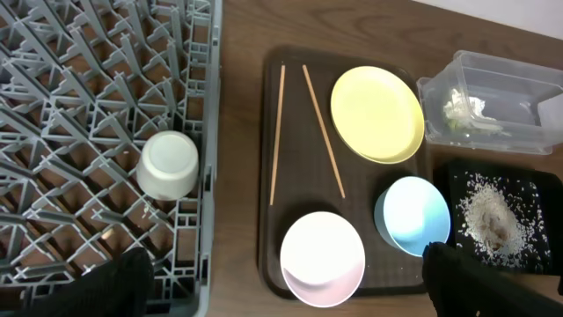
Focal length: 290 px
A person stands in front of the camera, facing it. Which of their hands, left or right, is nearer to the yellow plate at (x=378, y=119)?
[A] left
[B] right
[A]

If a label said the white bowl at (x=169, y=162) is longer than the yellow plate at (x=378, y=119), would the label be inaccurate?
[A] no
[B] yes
[B]

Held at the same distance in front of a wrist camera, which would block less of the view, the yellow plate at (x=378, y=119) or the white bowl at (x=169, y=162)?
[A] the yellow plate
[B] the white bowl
[B]

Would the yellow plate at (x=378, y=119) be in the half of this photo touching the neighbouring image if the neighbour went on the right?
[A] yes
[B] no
[A]

